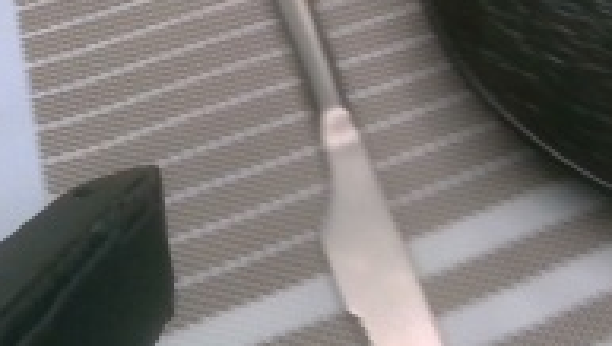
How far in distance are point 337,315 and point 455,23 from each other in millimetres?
87

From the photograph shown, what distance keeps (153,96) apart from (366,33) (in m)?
0.069

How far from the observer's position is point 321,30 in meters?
0.220

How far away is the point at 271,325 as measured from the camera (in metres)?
0.181

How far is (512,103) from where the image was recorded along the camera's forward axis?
17.8 cm

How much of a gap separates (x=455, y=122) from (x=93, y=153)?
10.7cm

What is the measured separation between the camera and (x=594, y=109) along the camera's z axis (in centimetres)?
18.1

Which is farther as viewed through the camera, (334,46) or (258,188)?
(334,46)

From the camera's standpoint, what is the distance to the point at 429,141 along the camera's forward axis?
0.654 ft

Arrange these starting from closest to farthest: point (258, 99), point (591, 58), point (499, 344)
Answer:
1. point (499, 344)
2. point (591, 58)
3. point (258, 99)

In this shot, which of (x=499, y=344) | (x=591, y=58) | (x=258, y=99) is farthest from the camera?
(x=258, y=99)

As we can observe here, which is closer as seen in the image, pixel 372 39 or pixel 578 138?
pixel 578 138

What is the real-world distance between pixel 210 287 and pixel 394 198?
0.181ft

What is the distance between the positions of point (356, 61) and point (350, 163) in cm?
3.7

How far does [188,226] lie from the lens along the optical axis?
0.647 feet

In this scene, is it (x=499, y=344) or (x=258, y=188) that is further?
(x=258, y=188)

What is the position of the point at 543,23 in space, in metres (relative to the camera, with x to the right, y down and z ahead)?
(0.072, -0.045, 0.199)

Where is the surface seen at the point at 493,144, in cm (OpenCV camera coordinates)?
(5.5, -0.8, 19.6)

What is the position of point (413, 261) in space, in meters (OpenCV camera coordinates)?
(0.029, 0.024, 0.184)

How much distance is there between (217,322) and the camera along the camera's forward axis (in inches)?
7.23

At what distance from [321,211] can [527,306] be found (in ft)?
0.201

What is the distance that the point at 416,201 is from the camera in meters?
0.191

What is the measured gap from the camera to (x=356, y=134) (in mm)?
201
